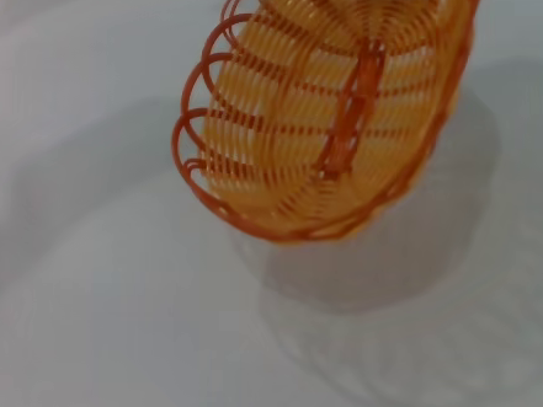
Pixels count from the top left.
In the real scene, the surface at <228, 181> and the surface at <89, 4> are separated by 0.29 m, point to point.
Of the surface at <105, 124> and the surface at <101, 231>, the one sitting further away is the surface at <105, 124>.
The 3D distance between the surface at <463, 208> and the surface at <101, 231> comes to 0.18 m.
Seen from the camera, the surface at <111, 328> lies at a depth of 0.33 m.
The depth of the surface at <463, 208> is 0.36 m.
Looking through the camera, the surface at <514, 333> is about 0.30 m away.
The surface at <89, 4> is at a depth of 0.57 m.
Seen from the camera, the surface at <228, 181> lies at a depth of 0.35 m.
